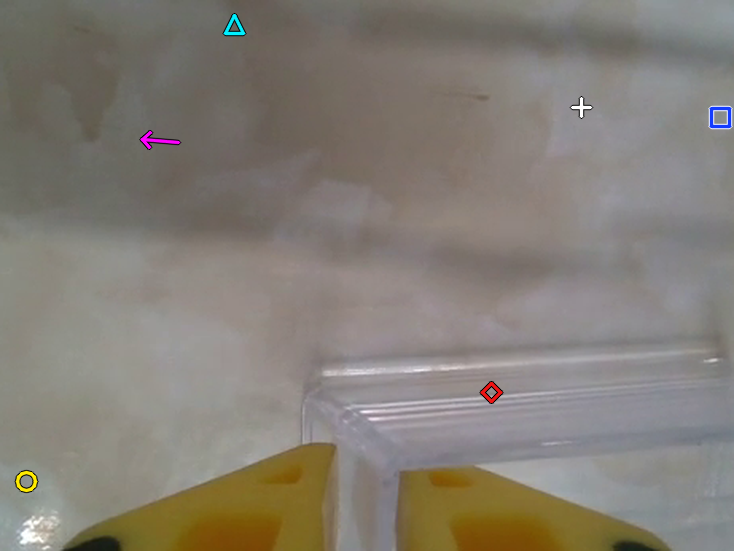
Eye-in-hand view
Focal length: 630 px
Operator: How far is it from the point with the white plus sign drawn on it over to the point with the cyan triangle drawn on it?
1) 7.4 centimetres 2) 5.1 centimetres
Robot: 1
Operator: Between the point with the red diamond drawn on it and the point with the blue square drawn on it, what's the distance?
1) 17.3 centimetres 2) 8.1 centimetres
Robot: 2
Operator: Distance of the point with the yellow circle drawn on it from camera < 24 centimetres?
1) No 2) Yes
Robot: 2
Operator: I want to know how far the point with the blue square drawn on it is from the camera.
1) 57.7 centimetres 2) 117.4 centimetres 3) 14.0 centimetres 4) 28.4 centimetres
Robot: 3
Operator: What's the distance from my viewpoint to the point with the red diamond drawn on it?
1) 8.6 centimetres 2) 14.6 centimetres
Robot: 2
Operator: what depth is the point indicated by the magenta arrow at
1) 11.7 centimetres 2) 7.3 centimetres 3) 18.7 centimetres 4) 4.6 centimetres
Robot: 1
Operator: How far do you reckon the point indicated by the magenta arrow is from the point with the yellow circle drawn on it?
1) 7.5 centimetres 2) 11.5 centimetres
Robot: 1
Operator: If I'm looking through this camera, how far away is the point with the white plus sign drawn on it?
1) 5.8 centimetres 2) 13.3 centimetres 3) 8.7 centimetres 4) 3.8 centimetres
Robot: 2
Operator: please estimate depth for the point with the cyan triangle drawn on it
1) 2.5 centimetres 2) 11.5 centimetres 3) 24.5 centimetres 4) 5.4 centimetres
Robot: 2
